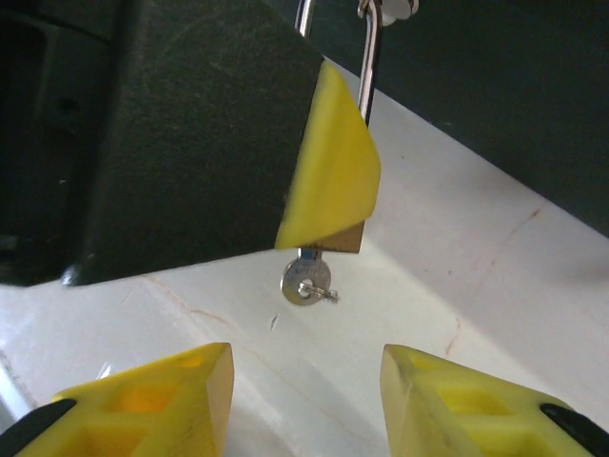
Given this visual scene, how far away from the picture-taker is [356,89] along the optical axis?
15.7 cm

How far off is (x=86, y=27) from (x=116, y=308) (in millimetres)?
135

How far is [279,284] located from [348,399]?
49mm

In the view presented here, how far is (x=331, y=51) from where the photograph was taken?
0.156m

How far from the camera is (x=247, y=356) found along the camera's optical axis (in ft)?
0.476

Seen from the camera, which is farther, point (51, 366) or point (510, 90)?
point (51, 366)

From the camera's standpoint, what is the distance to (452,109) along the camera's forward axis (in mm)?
128

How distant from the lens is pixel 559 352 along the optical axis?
123mm

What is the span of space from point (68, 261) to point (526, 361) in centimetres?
13.7

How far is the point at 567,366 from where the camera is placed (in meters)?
0.122

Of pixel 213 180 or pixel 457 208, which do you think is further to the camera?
pixel 457 208

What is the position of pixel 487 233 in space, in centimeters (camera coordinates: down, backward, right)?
(0.2, -13.6, 6.7)

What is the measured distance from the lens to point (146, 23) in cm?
5.2

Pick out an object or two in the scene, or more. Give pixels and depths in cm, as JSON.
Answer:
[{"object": "key", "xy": [305, 280], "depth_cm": 10.3}]

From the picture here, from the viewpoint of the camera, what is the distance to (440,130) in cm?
14.7

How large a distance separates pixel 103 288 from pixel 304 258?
111 mm

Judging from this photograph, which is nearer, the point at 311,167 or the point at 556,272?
the point at 311,167

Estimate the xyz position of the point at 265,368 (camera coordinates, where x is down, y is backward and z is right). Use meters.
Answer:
(0.054, -0.143, -0.014)
